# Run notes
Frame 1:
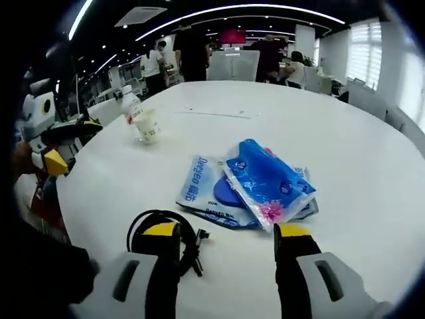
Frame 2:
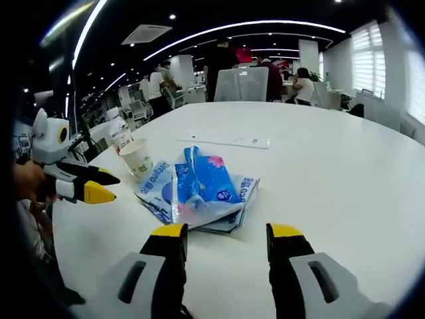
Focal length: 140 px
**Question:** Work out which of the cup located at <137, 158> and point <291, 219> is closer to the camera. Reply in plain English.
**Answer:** Point <291, 219> is the nearer one.

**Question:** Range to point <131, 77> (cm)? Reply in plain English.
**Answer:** That's 396.1 cm.

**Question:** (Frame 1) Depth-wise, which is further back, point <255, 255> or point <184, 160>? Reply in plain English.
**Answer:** Point <184, 160>, I'd say.

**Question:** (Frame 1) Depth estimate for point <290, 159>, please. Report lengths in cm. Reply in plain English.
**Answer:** I'd say 28.7 cm.

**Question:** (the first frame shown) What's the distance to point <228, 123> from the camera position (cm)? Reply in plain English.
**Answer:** I'd say 41.8 cm.

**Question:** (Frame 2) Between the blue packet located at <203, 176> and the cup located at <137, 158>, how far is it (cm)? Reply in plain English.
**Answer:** I get 15.2 cm.

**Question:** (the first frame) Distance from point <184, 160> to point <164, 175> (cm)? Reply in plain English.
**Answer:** About 5.5 cm, straight-line.

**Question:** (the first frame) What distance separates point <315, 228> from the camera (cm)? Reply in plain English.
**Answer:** It's roughly 17.2 cm from the lens.

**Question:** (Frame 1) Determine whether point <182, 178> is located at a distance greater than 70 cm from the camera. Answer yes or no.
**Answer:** no

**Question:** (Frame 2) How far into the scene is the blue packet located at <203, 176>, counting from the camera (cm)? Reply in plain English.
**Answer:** Approximately 23.2 cm.

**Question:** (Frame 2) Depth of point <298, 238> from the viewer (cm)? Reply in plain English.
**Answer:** I'd estimate 7.3 cm.

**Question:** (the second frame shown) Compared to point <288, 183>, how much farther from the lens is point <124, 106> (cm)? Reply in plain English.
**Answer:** I'd say 395.2 cm.

